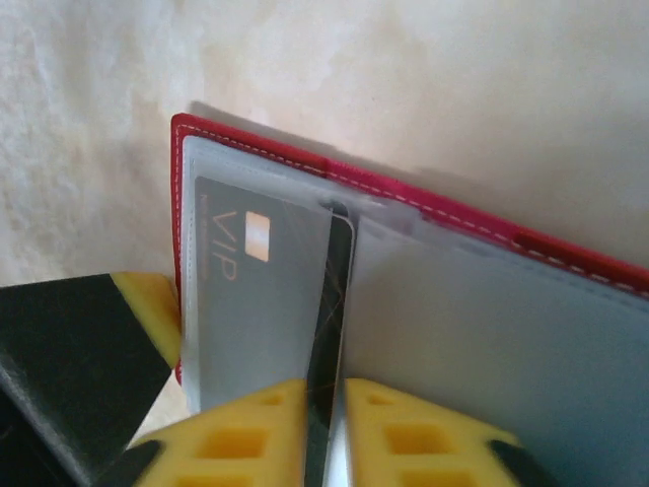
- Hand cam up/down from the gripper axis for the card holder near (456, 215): up
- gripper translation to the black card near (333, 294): right 0.001 m, up 0.021 m, forward 0.011 m
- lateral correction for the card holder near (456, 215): right
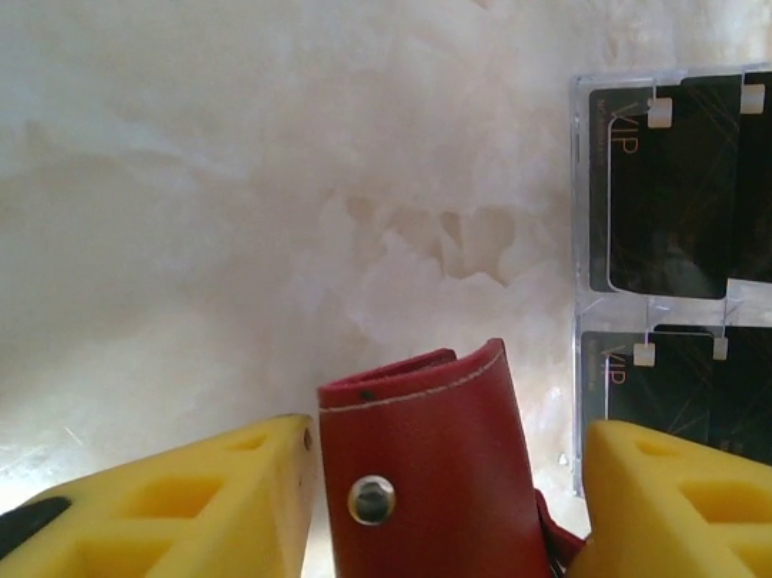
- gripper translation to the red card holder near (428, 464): left 0.004 m, down 0.003 m, back 0.002 m
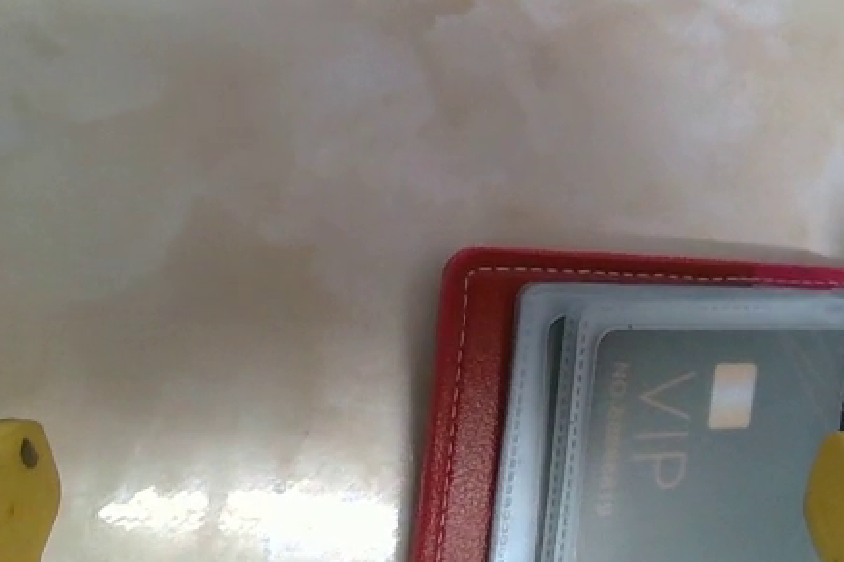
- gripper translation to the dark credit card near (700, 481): right 0.045 m, down 0.027 m, forward 0.022 m
